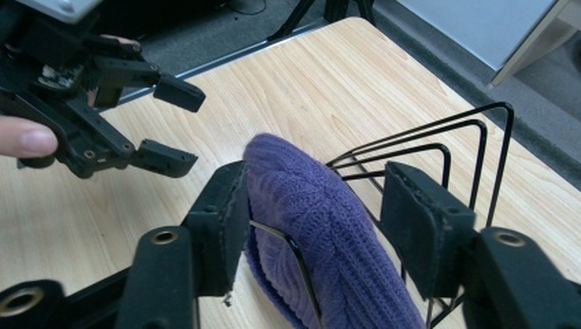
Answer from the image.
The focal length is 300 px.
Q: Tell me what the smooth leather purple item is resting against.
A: The purple item is knitted, not smooth leather; it's against a black wire rack.
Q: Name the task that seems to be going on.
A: Handling a knitted item at a wire rack
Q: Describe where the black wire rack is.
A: The black wire rack is on the light wood table.
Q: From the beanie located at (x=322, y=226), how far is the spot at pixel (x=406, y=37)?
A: 162.7 cm
